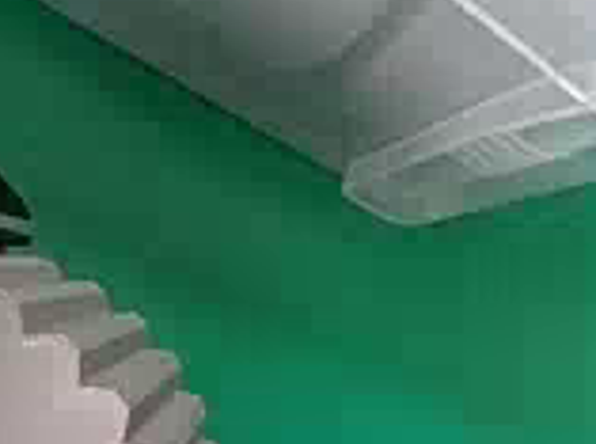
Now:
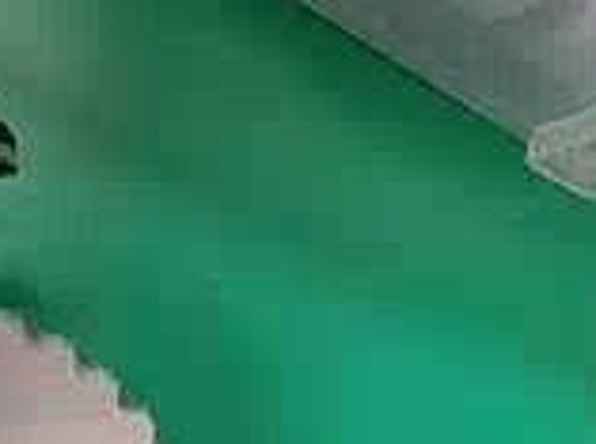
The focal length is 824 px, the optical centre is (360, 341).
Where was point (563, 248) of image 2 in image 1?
[384, 269]
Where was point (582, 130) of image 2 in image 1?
[385, 164]
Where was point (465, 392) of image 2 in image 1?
[299, 395]
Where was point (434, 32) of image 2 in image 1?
[255, 84]
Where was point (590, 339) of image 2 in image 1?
[411, 348]
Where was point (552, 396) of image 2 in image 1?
[378, 398]
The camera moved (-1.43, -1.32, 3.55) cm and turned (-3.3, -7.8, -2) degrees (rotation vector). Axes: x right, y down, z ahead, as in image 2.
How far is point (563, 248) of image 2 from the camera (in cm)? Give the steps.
Match in image 1: (384, 269)
Lens distortion: small
Without the rotation = (384, 269) rotated by (3.3, 7.8, 2) degrees = (501, 222)
Disparity in x = 501 - 563 = -62 px
Pixels from centre = 501 - 360 = 141 px
Depth = (focal length × move right - pixels from centre × move ahead) / disparity = (824 × (-1.43) - 141 × 3.55) / (-62) = (-1178.32 - 500.55) / (-62) = -1678.87 / (-62) = 27.1 cm
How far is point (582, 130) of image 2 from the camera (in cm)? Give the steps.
Match in image 1: (385, 164)
Lens distortion: small
Without the rotation = (385, 164) rotated by (3.3, 7.8, 2) degrees = (507, 114)
Disparity in x = 507 - 582 = -75 px
Pixels from centre = 507 - 360 = 147 px
Depth = (focal length × move right - pixels from centre × move ahead) / disparity = (824 × (-1.43) - 147 × 3.55) / (-75) = (-1178.32 - 521.85) / (-75) = -1700.17 / (-75) = 22.7 cm
